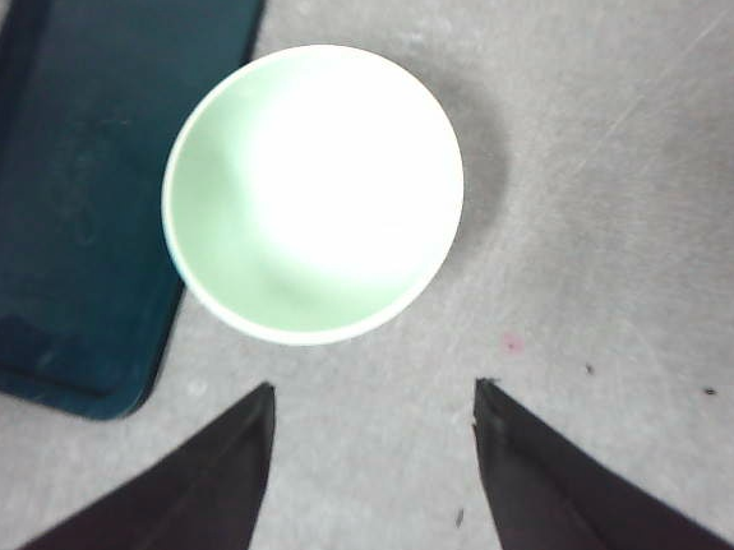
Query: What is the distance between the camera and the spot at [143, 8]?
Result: ~34.3 centimeters
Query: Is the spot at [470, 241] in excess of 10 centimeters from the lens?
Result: Yes
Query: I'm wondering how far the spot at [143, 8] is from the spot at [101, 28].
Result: ~2.8 centimeters
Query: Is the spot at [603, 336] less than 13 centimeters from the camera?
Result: No
